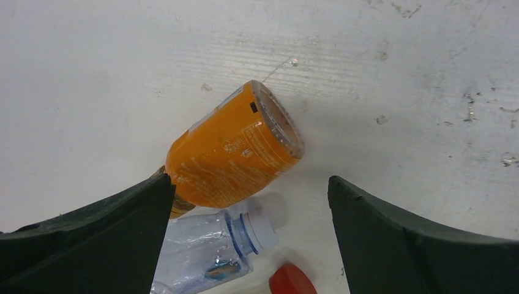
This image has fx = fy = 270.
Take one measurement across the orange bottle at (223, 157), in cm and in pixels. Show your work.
True size ≈ 6.1 cm
Opposite edges: (196, 122), (251, 194)
Size in pixels = √((251 − 196)² + (194 − 122)²) = 91 px
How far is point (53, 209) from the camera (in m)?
0.254
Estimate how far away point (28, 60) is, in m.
0.228
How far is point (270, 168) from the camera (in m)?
0.161
